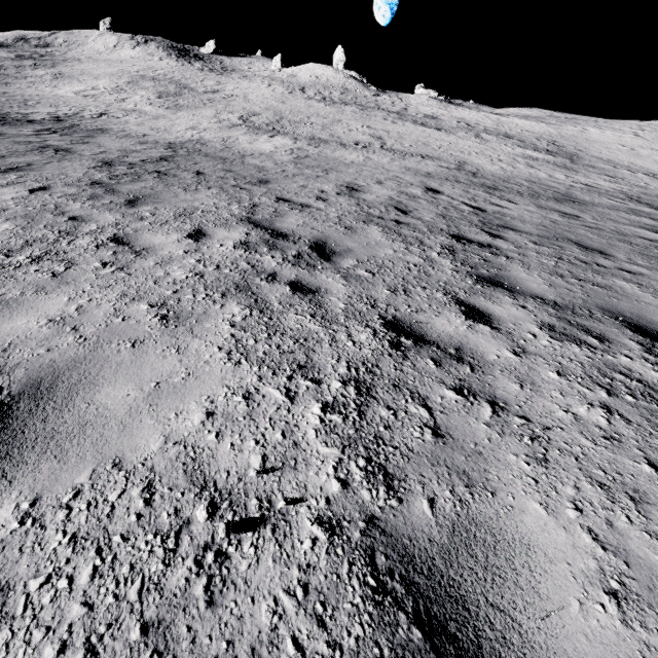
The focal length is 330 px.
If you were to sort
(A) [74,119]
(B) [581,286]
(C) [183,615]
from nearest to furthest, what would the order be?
(C) [183,615] < (B) [581,286] < (A) [74,119]

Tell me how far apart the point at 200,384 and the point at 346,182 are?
1037 cm

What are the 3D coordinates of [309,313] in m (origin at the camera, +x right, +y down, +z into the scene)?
(-0.19, -0.16, 3.34)

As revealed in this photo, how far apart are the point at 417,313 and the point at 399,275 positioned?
1.05 metres

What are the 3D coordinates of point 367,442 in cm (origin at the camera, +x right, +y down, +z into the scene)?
(24, 70, 204)

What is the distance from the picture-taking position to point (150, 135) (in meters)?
16.5

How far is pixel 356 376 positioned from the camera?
256cm

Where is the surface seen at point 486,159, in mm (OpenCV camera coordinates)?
(9339, -10008, 19469)

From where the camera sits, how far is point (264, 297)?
11.6 ft

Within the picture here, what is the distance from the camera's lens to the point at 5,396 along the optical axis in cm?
214

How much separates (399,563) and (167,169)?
1122 centimetres

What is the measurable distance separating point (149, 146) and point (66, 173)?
6634 millimetres

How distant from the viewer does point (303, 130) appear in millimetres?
22969

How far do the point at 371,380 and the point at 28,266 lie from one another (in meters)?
4.03

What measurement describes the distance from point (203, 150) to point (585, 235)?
14.1m

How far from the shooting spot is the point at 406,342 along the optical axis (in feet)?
9.98

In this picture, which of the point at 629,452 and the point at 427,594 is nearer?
the point at 427,594

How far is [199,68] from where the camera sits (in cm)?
5172

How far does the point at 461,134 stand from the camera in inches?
1036

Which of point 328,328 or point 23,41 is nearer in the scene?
point 328,328

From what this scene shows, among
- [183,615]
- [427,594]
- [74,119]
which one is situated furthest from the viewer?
[74,119]

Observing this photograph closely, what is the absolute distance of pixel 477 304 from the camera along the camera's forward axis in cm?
390

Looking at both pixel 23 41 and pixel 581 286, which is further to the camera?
pixel 23 41
